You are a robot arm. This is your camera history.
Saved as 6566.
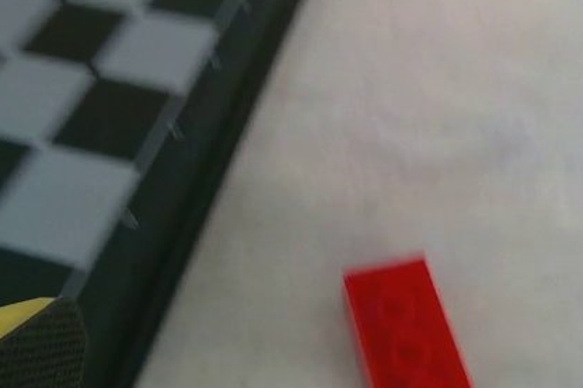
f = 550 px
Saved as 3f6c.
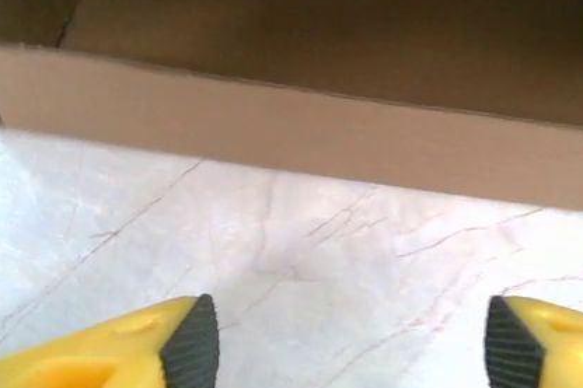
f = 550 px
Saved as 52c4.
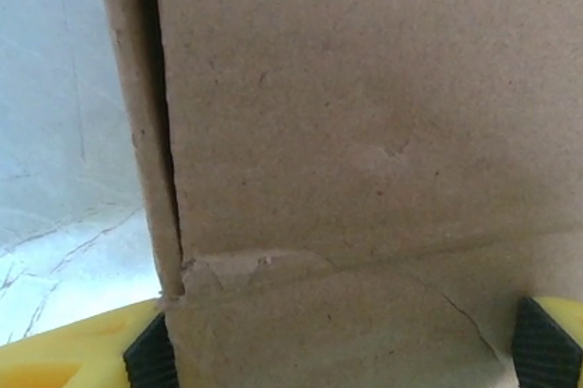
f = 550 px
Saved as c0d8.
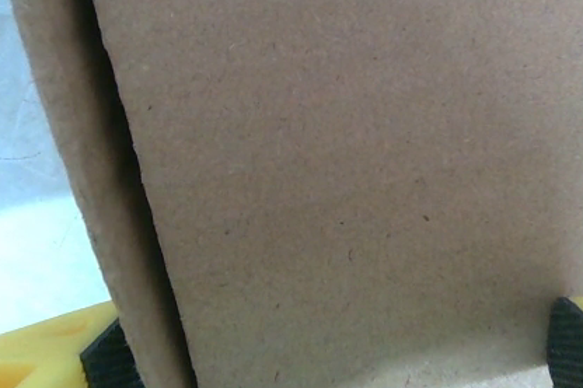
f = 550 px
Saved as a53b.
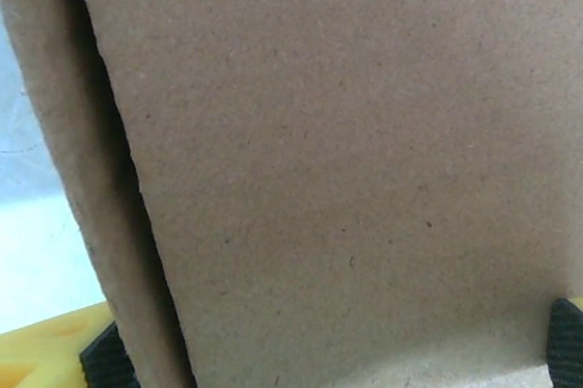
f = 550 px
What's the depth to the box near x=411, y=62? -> The depth is 2.9 inches.
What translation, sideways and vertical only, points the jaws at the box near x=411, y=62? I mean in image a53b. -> Adjust 0.3 inches right and 1.8 inches up.
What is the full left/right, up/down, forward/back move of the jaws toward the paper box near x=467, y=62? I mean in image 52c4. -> You'd move 0.7 inches right, 1.8 inches up and 0.3 inches forward.
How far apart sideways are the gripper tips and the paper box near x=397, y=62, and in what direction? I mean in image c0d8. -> It comes to 0.2 inches right.
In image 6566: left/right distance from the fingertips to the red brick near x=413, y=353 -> 0.9 inches right, approximately.
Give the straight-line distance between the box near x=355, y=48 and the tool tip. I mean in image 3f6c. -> About 6.1 inches.
